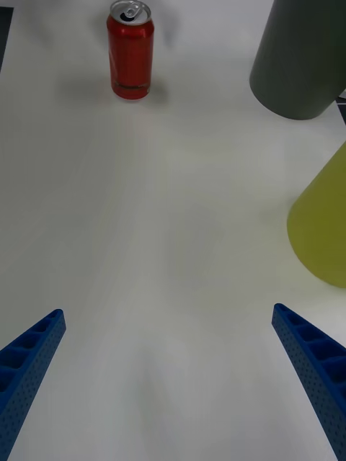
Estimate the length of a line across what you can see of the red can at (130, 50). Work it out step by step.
Physical span ≈ 5.9 cm
Edge pixels: (109, 50), (152, 50)
Span in pixels = 152 − 109 = 43 px
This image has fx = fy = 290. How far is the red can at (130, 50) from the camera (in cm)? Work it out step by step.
Depth = focal length × physical span / span in pixels = 290 × 5.9 / 43 = 39.8 cm
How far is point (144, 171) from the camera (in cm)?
40.4
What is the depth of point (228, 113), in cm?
48.6
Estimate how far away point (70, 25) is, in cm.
49.5
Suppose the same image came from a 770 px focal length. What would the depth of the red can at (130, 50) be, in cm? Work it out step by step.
Depth = focal length × physical span / span in pixels = 770 × 5.9 / 43 = 105.7 cm
